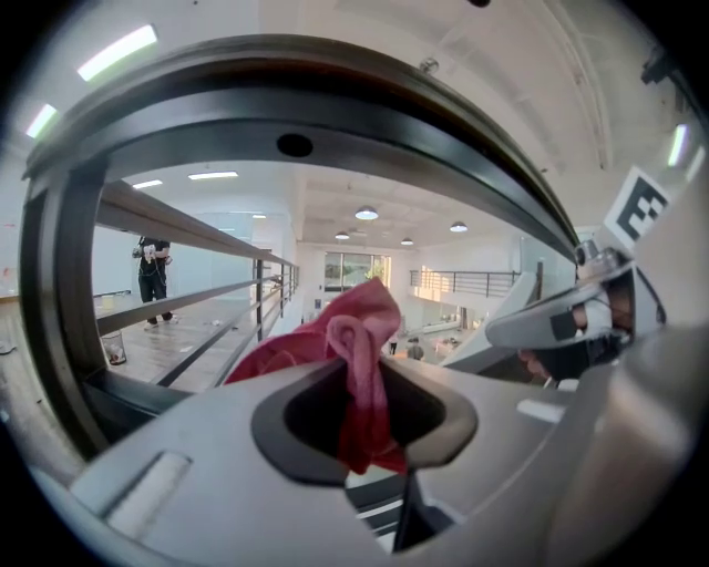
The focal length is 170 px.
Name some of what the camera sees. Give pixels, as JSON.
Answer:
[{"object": "cloth", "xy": [357, 348]}, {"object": "rail", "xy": [331, 111]}]

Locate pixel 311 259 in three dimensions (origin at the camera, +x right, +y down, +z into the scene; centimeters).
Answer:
(-187.5, -60.6, 705.2)

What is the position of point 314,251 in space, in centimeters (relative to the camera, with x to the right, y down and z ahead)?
(-178.9, -95.0, 709.0)

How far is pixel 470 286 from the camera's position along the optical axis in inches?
201.60

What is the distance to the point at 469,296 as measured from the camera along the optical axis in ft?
16.64

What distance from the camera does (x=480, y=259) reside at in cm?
490.4

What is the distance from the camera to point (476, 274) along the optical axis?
494.7cm

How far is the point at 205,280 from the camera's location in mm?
3281

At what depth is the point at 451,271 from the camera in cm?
583.4

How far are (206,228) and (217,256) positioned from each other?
4.24 m

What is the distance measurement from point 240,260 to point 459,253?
719.8cm

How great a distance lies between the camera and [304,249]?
692.9 cm

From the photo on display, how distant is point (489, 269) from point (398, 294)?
4.49 m

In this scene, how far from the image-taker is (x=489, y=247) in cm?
465.5

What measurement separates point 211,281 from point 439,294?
7.71 meters
